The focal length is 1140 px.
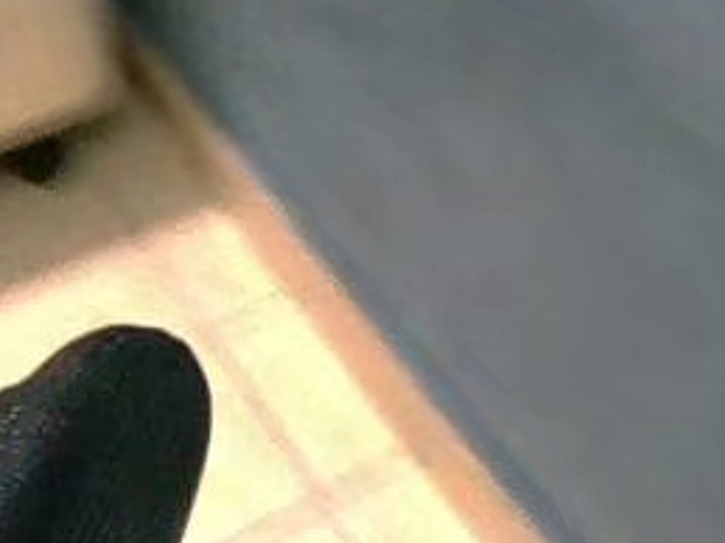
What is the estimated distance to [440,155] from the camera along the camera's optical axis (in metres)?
0.669

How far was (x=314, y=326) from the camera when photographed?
0.951 m

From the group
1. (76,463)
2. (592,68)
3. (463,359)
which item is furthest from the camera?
(463,359)

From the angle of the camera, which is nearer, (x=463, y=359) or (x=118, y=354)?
(x=118, y=354)

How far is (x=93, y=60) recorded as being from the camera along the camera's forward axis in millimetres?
980

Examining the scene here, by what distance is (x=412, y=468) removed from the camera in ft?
2.873

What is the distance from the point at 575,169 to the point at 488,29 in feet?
0.276

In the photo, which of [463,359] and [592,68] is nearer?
[592,68]

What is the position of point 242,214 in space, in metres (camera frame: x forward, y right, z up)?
(1.000, -0.102, 0.049)

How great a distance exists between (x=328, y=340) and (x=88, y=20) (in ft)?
1.065

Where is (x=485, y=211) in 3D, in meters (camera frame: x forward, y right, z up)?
(0.646, 0.071, 0.034)

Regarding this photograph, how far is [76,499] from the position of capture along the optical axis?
7.3 centimetres

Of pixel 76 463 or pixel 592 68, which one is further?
pixel 592 68

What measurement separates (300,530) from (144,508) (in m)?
0.784

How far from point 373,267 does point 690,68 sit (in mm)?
412

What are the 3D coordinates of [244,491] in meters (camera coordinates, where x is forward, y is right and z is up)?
(0.870, -0.087, -0.167)

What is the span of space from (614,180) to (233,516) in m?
0.457

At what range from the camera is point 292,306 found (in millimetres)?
969

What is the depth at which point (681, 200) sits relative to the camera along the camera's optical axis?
484 millimetres

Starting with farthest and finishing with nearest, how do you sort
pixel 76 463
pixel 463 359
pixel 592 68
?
pixel 463 359, pixel 592 68, pixel 76 463

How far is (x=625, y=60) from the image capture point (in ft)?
1.572

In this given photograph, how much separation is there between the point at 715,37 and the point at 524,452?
37.8cm

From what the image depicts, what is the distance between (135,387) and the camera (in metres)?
0.091
